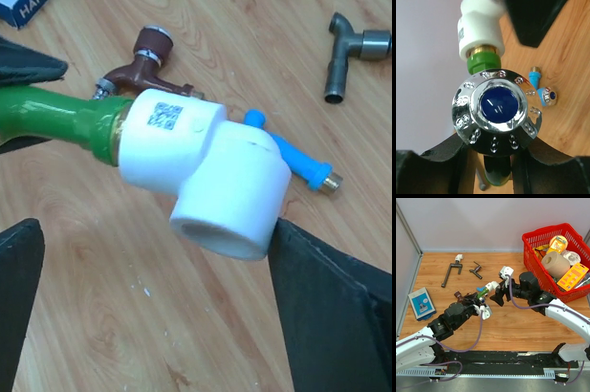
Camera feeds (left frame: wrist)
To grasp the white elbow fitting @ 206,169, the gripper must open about 2in.
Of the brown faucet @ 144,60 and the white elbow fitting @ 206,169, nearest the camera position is the white elbow fitting.
